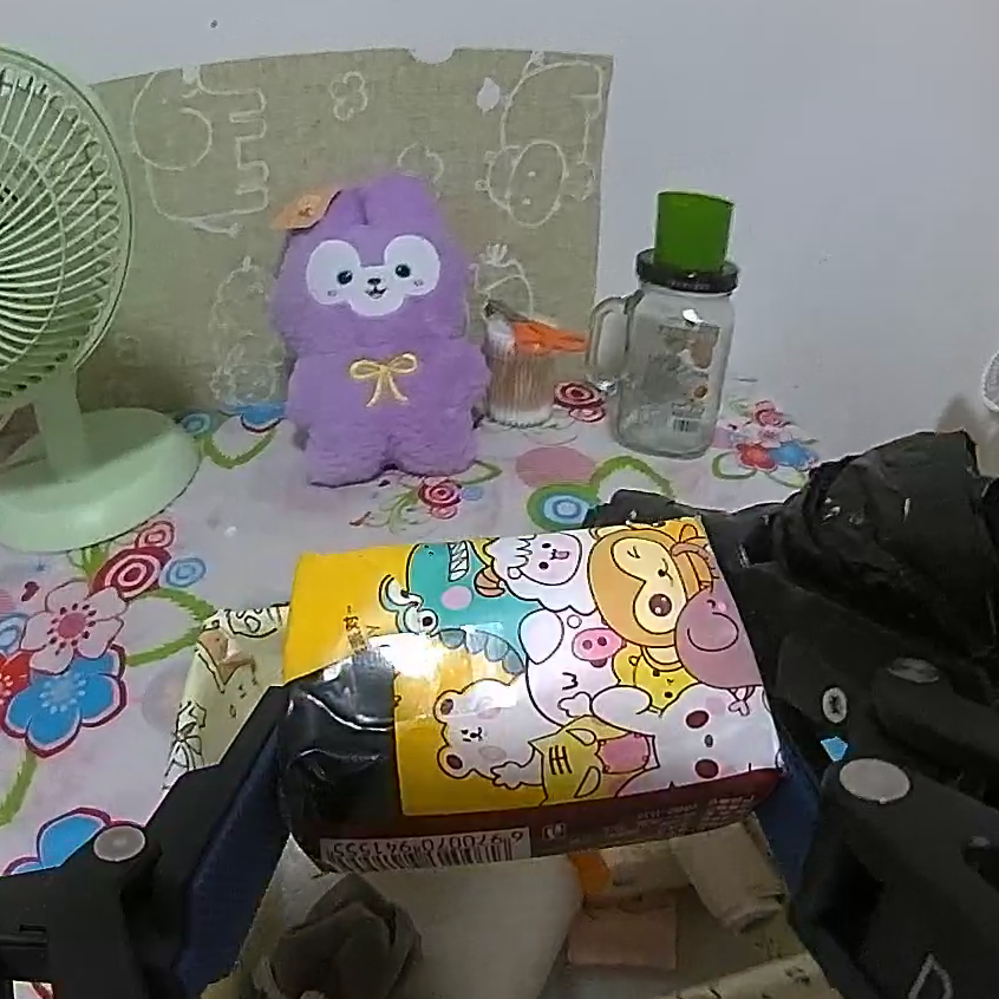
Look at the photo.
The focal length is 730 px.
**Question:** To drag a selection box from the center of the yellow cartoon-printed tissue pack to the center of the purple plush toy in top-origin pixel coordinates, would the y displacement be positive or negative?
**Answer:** negative

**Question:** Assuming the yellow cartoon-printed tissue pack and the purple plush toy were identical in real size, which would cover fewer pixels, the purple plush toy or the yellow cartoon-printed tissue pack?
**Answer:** the purple plush toy

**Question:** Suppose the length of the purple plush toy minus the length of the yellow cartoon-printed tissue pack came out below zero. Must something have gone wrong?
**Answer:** yes

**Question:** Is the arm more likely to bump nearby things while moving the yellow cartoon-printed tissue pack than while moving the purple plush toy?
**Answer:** no

